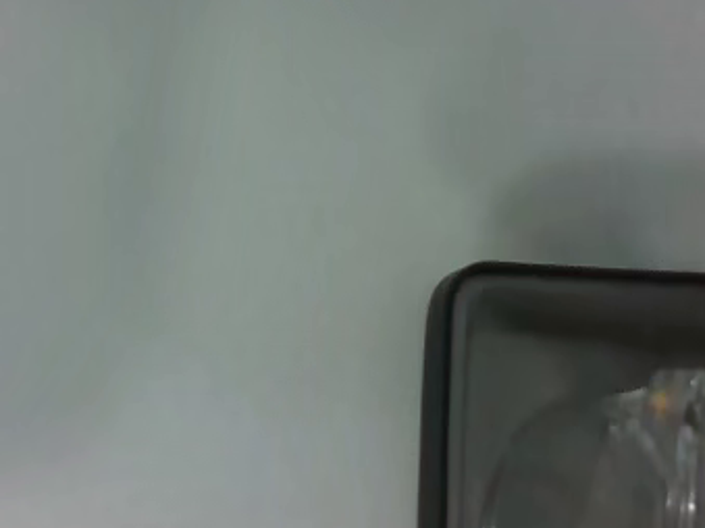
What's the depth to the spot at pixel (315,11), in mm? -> Roughly 251mm.
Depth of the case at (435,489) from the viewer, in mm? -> Roughly 242mm.
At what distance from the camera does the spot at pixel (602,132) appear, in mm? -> Roughly 261mm.
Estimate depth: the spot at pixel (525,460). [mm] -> Roughly 243mm.
